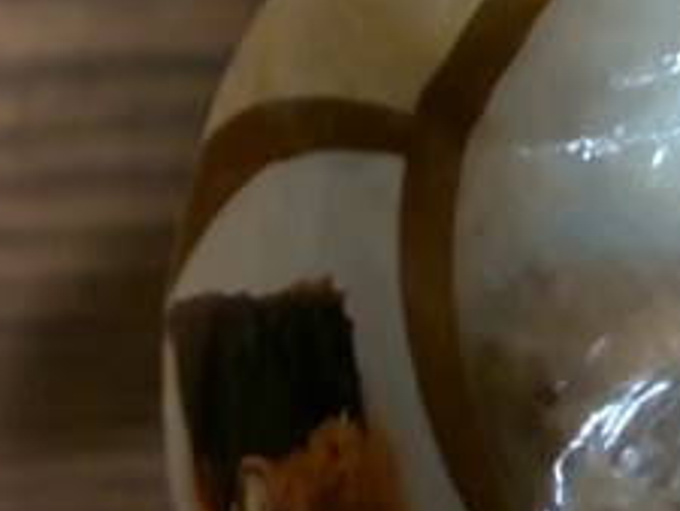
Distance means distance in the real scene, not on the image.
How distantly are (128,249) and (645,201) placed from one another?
6.0 centimetres

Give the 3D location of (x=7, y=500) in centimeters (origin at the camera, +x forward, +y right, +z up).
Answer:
(12.9, -3.7, -2.8)

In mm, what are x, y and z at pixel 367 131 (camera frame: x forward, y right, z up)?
(85, 2, 11)

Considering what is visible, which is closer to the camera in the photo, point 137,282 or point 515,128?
point 515,128

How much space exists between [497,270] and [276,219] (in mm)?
19

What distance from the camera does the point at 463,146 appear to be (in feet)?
0.284

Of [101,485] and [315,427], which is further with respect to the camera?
[101,485]

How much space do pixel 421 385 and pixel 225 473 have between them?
1.7 centimetres

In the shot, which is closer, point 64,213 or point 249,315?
point 249,315

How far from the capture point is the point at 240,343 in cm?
7.6

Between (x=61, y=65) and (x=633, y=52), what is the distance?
0.063 meters

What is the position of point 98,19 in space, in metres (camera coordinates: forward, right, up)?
(0.114, -0.025, 0.026)

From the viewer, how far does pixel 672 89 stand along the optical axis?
0.086 m

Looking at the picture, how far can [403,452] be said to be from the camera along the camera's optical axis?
0.078 m

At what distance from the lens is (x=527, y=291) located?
0.085 meters

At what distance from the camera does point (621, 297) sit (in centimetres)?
8.4

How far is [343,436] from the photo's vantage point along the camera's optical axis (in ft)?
0.245

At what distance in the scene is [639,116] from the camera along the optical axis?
0.087 meters

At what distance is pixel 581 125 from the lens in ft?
0.284

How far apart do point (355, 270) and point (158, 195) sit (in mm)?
43
